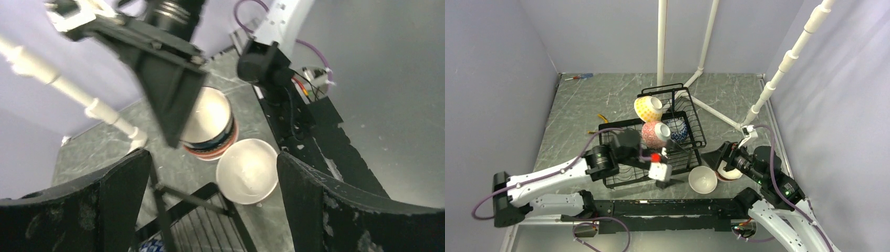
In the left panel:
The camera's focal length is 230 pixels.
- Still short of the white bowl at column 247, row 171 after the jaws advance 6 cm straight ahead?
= yes
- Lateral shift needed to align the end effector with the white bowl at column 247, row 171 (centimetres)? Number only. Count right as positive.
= +5.4
